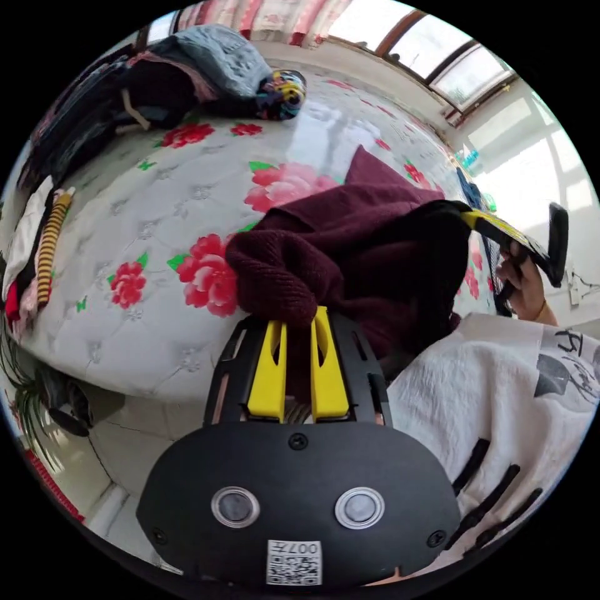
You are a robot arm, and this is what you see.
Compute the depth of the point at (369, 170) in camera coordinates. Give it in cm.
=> Its depth is about 40.6 centimetres.
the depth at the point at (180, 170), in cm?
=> The camera is 26.6 centimetres from the point at (180, 170).
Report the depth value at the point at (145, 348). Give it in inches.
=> Roughly 8.3 inches from the viewpoint.
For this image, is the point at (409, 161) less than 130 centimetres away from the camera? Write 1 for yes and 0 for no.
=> 1
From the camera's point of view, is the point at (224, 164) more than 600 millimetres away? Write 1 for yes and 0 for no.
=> 0
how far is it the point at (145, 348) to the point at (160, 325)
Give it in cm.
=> About 4.7 centimetres, straight-line.
